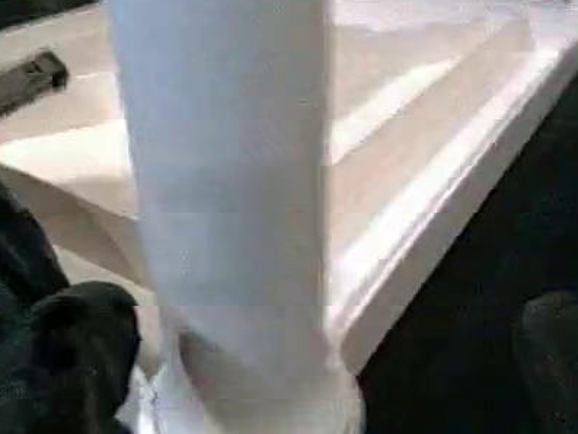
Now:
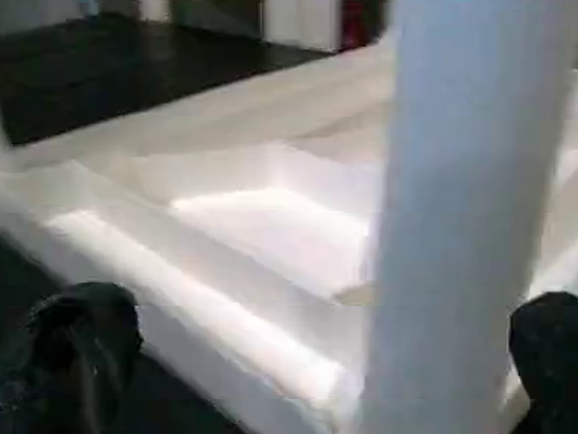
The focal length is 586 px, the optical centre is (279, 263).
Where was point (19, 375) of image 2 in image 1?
on the gripper
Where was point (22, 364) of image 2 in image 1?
on the gripper
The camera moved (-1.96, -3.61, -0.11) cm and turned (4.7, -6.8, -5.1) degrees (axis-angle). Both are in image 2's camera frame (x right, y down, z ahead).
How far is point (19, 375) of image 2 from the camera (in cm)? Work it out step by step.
In image 1: it moves with the camera, so can't triangulate
Depth by eye ≈ 7.1 cm
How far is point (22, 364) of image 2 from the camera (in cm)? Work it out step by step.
In image 1: it moves with the camera, so can't triangulate
Depth by eye ≈ 7.3 cm
